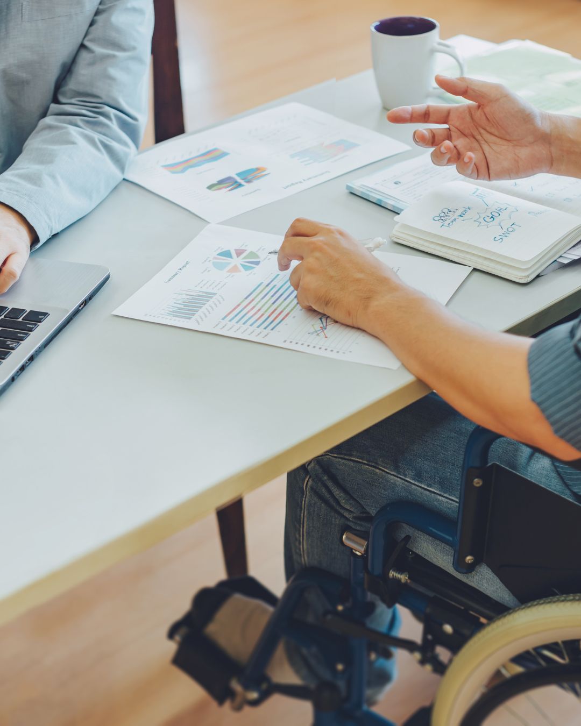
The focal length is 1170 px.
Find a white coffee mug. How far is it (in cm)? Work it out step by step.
Pixel: (406, 59)
Edges: (399, 105), (413, 18)
Size in pixels = sqrt((413 - 399)^2 + (105 - 18)^2) = 88 px
Physical size ≈ 10.9 cm
Distance from the camera = focal length * physical size / size in pixels = 1170 * 10.9 / 88 = 144.9 cm
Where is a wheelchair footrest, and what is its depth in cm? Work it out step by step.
Pixel: (203, 646)
Edges: (198, 682), (230, 579)
Size in pixels = sqrt((230 - 198)^2 + (682 - 579)^2) = 108 px
Physical size ≈ 13.4 cm
Distance from the camera = focal length * physical size / size in pixels = 1170 * 13.4 / 108 = 145.2 cm
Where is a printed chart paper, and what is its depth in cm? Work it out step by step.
Pixel: (268, 298)
Edges: (140, 289), (445, 300)
Size in pixels = sqrt((445 - 140)^2 + (300 - 289)^2) = 305 px
Physical size ≈ 29.5 cm
Distance from the camera = focal length * physical size / size in pixels = 1170 * 29.5 / 305 = 113.2 cm
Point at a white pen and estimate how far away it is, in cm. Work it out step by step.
Pixel: (365, 242)
Edges: (269, 253), (386, 241)
Size in pixels = sqrt((386 - 269)^2 + (253 - 241)^2) = 118 px
Physical size ≈ 12.0 cm
Distance from the camera = focal length * physical size / size in pixels = 1170 * 12.0 / 118 = 119.0 cm
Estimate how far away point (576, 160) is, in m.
1.27
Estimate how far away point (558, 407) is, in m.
0.99
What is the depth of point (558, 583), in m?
1.08
